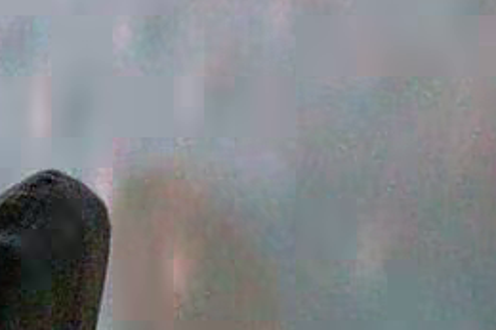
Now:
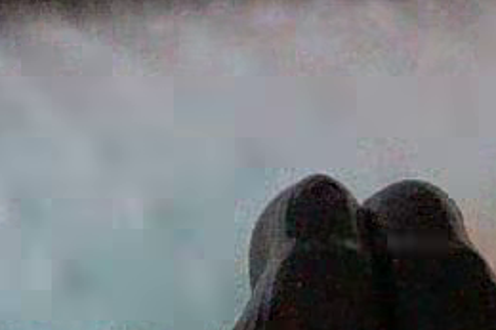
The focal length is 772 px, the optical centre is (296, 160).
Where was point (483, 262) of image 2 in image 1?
on the gripper
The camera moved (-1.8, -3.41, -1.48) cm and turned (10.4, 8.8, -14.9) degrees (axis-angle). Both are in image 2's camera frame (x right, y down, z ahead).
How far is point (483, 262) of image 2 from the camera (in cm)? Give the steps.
Match in image 1: it moves with the camera, so can't triangulate
Depth ≈ 7.6 cm
